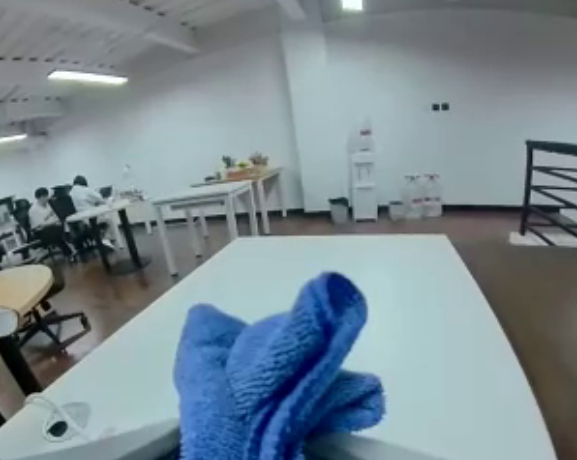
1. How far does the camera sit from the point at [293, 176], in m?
Around 4.18 m
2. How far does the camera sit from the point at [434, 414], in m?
Around 0.24 m
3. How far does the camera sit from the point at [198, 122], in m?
Around 4.22 m
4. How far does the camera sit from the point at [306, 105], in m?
Around 3.73 m
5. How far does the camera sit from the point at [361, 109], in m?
Around 3.65 m
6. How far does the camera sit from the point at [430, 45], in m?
Around 3.22 m
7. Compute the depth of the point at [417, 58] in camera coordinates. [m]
Around 3.32 m
